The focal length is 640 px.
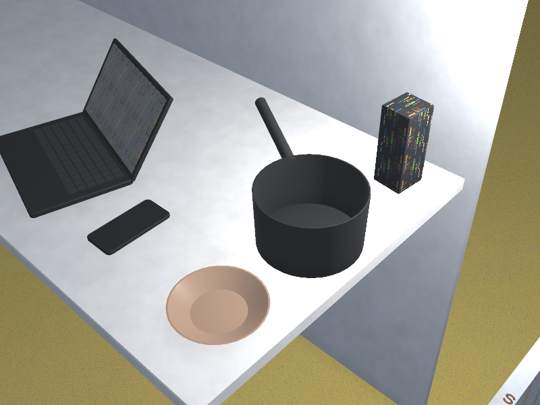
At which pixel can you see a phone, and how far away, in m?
[127,227], 1.168 m

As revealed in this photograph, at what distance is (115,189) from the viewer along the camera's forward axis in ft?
4.14

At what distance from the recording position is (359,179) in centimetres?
111.6

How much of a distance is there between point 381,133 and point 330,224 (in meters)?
0.20

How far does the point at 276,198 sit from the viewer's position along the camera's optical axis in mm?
1185

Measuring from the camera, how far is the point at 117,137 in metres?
1.34

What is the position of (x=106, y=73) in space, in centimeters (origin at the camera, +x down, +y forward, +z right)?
(-28.5, 141.3, -36.1)

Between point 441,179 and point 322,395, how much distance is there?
956 mm

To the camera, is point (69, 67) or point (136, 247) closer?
point (136, 247)

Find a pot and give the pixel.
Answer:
(310, 204)

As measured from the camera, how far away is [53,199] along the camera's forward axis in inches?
48.31

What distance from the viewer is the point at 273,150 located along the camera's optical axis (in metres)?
1.36

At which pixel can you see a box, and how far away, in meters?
(402, 142), 1.170 meters

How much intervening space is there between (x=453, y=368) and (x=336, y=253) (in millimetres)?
1182

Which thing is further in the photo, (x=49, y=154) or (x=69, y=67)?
(x=69, y=67)

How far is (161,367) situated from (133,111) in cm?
57.3

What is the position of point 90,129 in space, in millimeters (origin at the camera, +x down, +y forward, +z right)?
(-160, 1410, -394)

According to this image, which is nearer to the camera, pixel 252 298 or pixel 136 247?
pixel 252 298

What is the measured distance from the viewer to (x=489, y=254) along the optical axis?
7.947ft

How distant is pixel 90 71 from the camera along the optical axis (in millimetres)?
1644

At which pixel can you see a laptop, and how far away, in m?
(89, 140), 1.381 m
